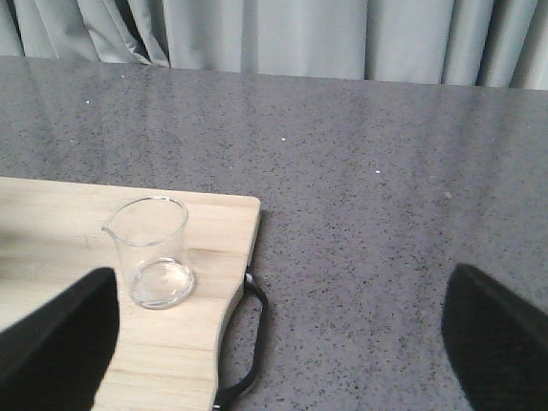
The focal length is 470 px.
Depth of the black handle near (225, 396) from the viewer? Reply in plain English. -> It's about 26.7cm away.
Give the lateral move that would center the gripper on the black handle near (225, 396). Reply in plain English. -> 3.5cm to the left, more or less.
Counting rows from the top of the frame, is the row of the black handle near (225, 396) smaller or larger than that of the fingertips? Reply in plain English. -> The row number is larger for the black handle near (225, 396).
